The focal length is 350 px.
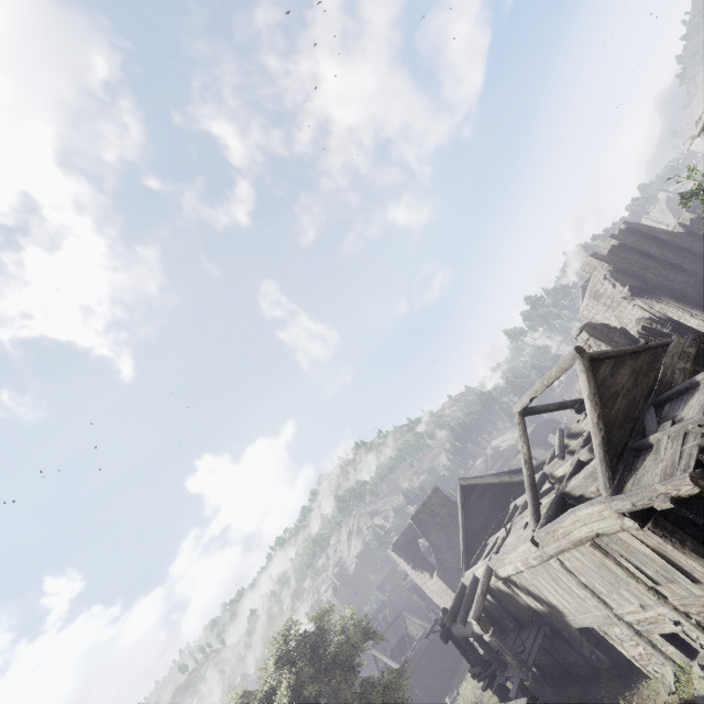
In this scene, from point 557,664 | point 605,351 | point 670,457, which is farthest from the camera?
point 557,664

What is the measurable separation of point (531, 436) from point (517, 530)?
132 ft

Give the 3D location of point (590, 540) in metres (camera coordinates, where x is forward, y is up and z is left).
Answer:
(10.95, -5.87, -7.41)

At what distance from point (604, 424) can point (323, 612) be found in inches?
721

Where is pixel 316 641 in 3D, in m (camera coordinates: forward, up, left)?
(19.19, -15.80, 1.95)

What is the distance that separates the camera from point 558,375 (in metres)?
13.8

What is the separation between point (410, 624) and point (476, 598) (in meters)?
28.9

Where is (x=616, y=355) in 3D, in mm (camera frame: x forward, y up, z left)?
(13102, -143, -9847)

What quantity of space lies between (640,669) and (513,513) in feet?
26.1

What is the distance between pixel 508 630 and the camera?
18609 mm

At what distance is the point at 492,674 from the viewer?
54.7 ft

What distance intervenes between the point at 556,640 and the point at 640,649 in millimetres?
5008

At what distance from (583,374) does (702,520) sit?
4.89 metres

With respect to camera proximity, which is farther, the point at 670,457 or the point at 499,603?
the point at 499,603

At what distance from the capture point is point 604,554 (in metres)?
10.7

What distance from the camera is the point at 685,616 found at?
9672 mm

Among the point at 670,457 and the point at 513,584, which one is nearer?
the point at 670,457

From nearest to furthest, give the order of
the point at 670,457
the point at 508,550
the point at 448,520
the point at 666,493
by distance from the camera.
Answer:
the point at 666,493
the point at 670,457
the point at 508,550
the point at 448,520

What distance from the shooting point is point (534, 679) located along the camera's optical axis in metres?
14.0

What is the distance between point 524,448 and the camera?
15.5m

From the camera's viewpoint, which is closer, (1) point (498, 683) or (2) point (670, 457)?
(2) point (670, 457)

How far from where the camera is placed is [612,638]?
41.2 feet

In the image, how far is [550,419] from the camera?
54.0 m
